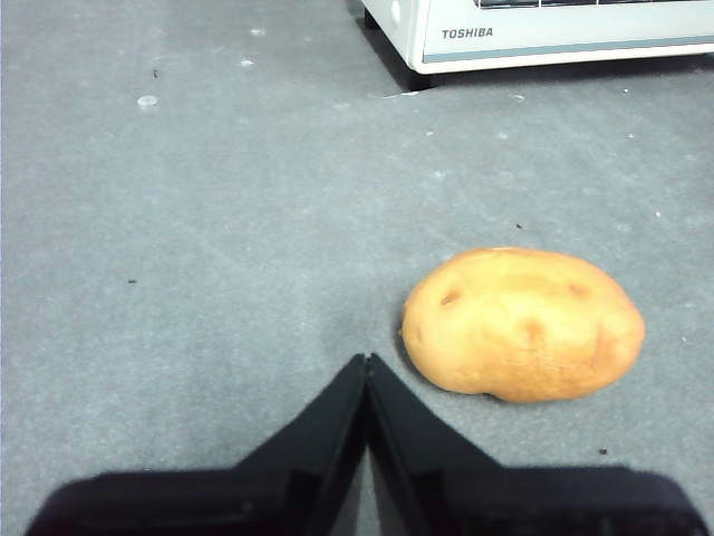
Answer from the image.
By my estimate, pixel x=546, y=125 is 0.391 m from the camera.
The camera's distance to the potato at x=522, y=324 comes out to 0.188 m.
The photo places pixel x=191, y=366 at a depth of 0.228 m.
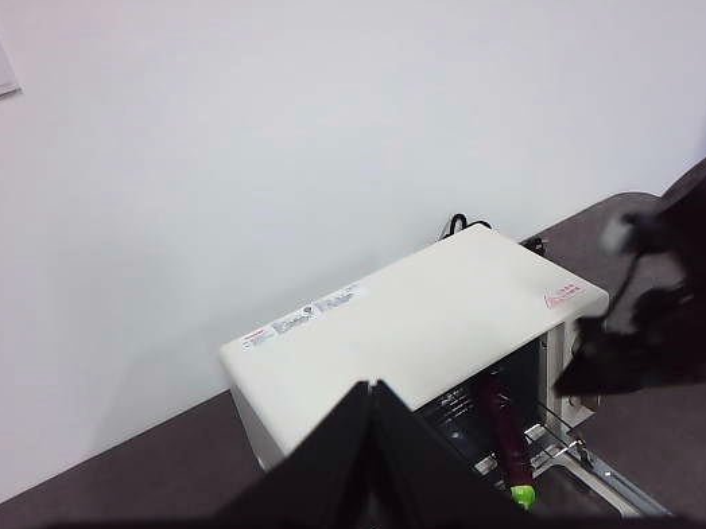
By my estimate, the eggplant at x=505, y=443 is 0.595 m from the camera.
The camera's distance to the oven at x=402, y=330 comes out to 0.621 m.
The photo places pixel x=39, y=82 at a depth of 0.631 m.
